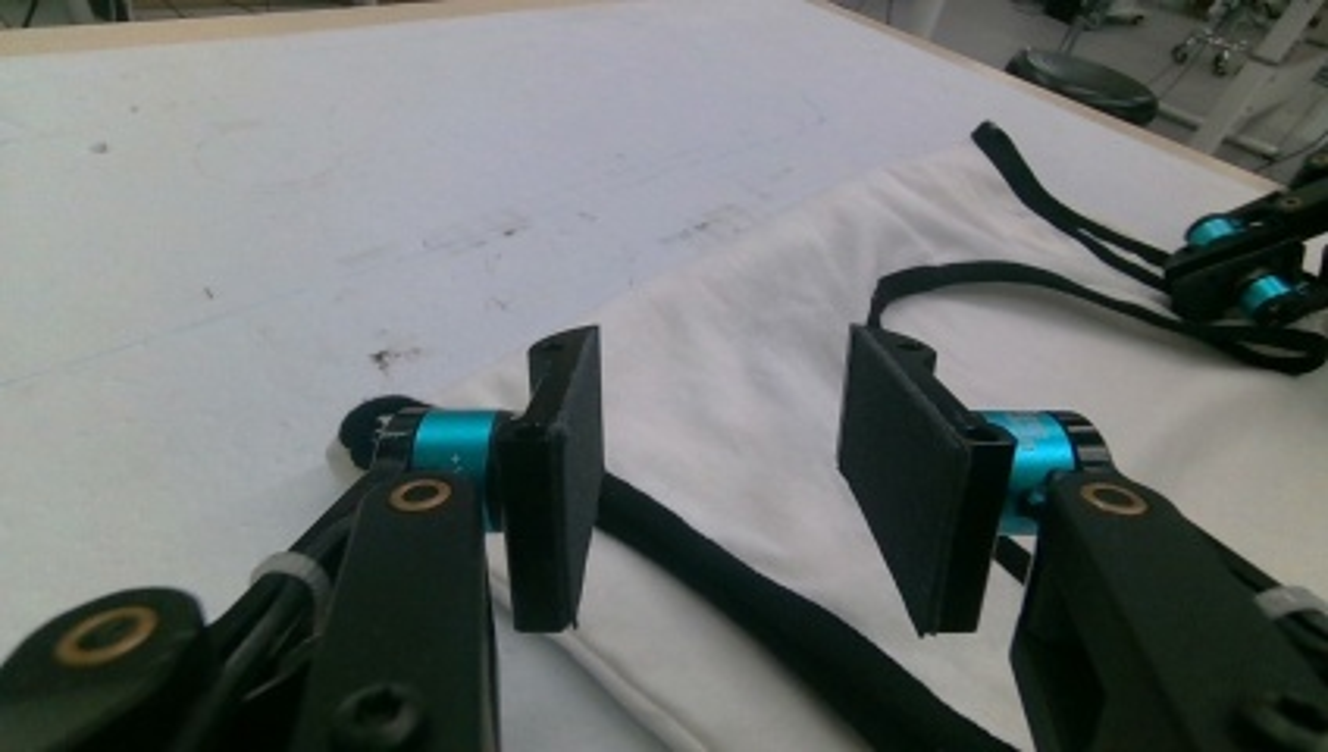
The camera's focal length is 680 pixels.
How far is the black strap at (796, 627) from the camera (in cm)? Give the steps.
Real size ~ 1.4 cm
Opposite edges: (775, 656), (812, 606)
Apparent size = sqrt((812 - 775)**2 + (656 - 606)**2) = 62 px
Depth = focal length * real size / apparent size = 680 * 1.4 / 62 = 15.4 cm
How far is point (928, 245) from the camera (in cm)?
29.1
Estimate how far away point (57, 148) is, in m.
0.238
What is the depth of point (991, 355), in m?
0.240
